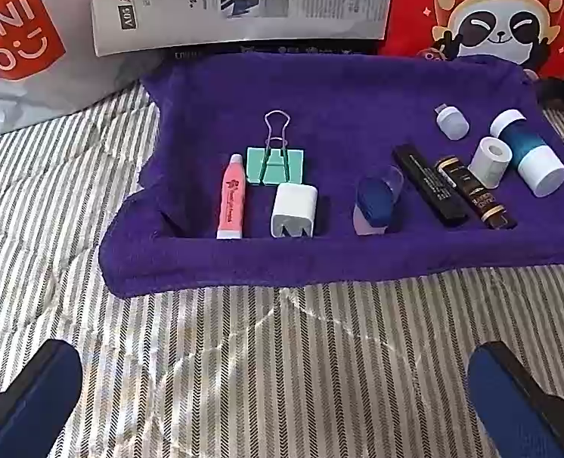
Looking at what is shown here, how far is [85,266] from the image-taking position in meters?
0.298

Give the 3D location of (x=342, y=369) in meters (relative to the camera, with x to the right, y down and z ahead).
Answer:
(0.035, 0.082, 0.262)

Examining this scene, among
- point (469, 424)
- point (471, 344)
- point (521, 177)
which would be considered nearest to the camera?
point (469, 424)

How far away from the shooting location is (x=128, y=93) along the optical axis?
0.416m

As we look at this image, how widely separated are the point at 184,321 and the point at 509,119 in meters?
0.308

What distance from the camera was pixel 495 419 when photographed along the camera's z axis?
9.2 centimetres

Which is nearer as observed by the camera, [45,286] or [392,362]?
[392,362]

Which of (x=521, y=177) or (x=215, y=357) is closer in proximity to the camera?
(x=215, y=357)

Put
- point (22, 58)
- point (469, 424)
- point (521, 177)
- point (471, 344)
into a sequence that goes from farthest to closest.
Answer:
point (521, 177) → point (22, 58) → point (471, 344) → point (469, 424)

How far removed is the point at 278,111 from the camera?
393 mm

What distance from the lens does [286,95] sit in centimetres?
40.1

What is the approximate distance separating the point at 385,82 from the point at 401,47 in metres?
0.046

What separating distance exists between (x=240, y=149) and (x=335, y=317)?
0.512 feet

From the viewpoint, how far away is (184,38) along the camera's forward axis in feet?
1.177

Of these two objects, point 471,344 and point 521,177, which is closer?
point 471,344

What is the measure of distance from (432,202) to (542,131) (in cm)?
14.9

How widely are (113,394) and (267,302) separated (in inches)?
4.33

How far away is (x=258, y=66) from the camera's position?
0.393m

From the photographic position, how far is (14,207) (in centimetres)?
32.5

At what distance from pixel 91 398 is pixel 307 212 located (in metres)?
0.175

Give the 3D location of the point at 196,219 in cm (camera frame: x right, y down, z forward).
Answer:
(-5.7, -0.6, 31.0)

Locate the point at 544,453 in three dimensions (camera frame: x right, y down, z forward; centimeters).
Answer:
(5.0, 4.3, 7.0)

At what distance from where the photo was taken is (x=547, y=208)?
0.340m
